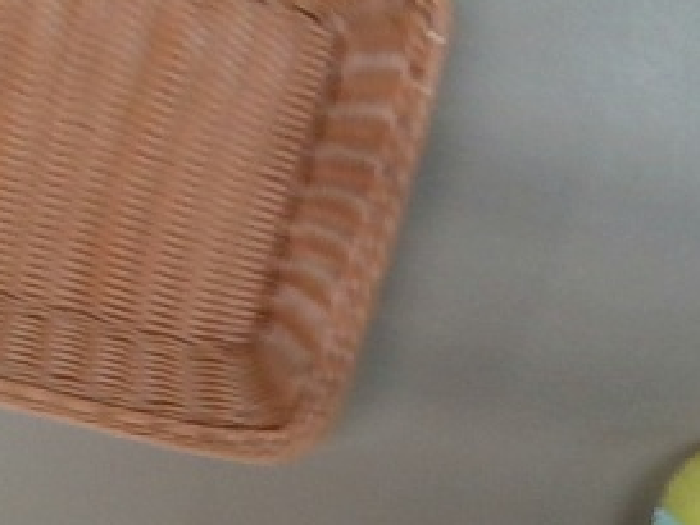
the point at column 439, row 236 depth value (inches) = 20.7
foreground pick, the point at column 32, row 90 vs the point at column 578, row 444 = point at column 32, row 90
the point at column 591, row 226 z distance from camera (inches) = 21.2
